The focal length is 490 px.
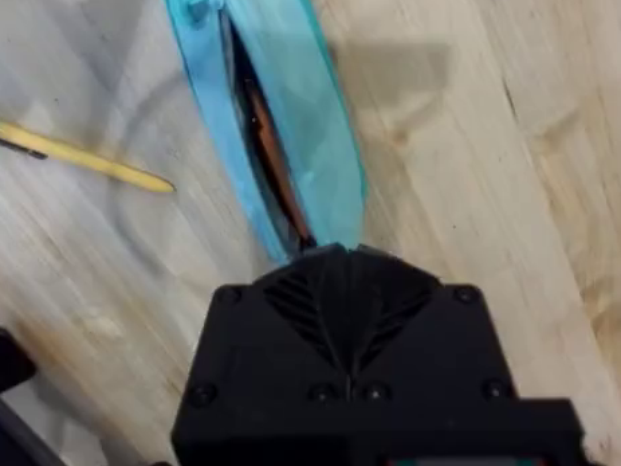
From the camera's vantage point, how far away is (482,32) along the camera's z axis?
13.01 inches

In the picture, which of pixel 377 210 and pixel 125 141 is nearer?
pixel 125 141

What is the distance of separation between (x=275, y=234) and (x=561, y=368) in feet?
1.052

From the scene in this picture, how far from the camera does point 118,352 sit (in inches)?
15.56

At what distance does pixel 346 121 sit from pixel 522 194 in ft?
0.533

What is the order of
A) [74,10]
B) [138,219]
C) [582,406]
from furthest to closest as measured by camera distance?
1. [582,406]
2. [138,219]
3. [74,10]

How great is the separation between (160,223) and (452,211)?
219 millimetres

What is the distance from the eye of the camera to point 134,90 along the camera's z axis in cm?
32.9

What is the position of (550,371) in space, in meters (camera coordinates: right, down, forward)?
(0.219, 0.126, 0.436)

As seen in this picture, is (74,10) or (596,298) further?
(596,298)

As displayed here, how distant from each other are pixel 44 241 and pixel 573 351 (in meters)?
0.441

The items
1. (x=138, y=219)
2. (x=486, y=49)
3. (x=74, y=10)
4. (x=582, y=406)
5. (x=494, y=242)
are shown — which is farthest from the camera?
(x=582, y=406)

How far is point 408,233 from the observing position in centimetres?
37.9

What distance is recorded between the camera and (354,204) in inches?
11.95

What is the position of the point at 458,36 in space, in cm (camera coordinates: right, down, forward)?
(10.2, -13.6, 33.0)

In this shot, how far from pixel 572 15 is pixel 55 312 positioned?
431mm

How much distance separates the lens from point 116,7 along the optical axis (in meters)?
0.311

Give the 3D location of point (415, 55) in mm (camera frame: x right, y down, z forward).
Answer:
(72, -123, 333)

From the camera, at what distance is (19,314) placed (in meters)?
0.378

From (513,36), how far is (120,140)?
0.280 metres

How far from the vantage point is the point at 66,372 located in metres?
0.398

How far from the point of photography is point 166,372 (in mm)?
405
